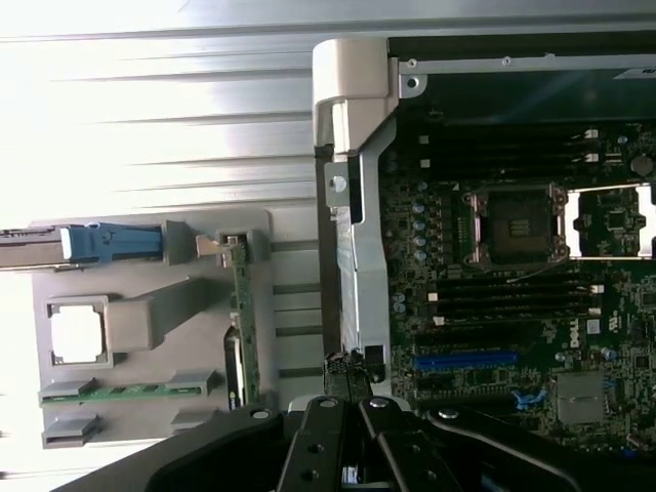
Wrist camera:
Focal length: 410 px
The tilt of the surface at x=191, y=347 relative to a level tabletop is 2 deg.
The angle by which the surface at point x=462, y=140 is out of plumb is 81 deg.
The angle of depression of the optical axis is 88 deg.
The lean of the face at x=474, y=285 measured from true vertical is 85 deg.
